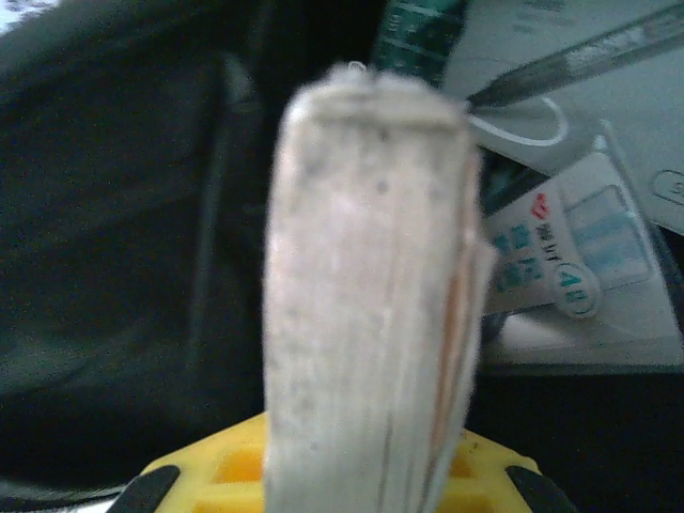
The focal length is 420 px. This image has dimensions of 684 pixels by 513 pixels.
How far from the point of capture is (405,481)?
0.178 feet

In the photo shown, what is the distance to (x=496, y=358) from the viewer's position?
7.99 inches

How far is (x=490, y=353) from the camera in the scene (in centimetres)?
20.4

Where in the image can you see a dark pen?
[577, 65]

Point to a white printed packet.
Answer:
[577,257]

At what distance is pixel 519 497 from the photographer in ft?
0.18

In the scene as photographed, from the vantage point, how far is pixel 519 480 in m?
0.06

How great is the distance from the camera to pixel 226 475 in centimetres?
6.5

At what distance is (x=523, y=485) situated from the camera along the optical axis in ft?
0.19

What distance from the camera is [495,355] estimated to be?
203 millimetres
